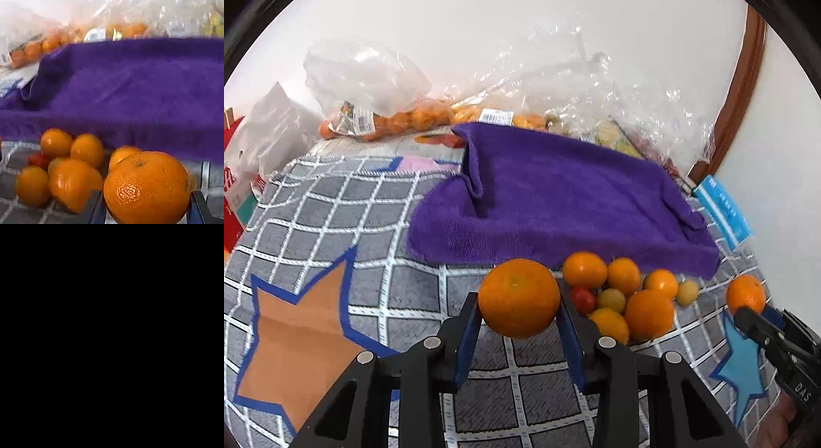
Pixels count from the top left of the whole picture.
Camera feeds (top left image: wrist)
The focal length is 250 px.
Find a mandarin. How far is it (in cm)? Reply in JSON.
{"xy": [146, 191], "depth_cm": 10.3}
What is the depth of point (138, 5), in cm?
42.0
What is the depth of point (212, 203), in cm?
18.1
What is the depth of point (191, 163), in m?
0.21
